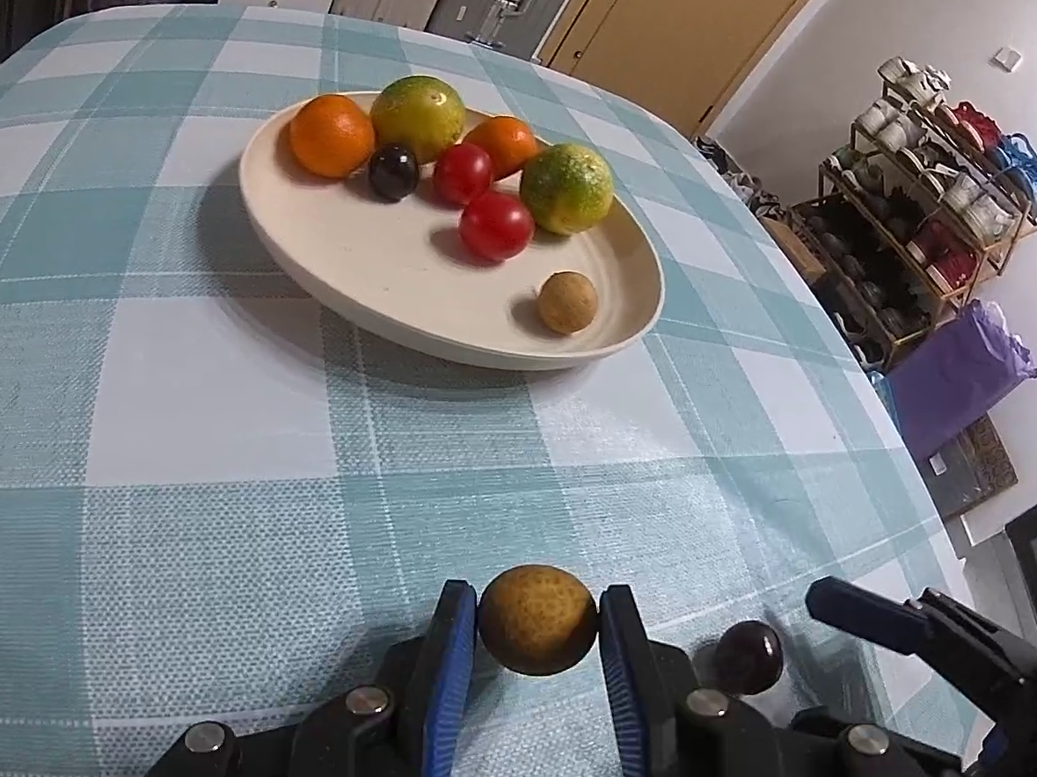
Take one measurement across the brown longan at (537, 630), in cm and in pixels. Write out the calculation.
Actual size ~ 2.8 cm
Opposite edges: (537, 564), (537, 677)
Apparent size = 677 - 564 = 113 px
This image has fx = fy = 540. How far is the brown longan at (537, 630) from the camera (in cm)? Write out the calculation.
Distance from the camera = focal length * actual size / apparent size = 540 * 2.8 / 113 = 13.4 cm
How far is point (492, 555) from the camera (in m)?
0.18
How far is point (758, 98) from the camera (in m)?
2.25
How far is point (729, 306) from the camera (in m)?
0.37
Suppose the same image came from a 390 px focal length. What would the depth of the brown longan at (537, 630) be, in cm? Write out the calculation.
Distance from the camera = focal length * actual size / apparent size = 390 * 2.8 / 113 = 9.7 cm
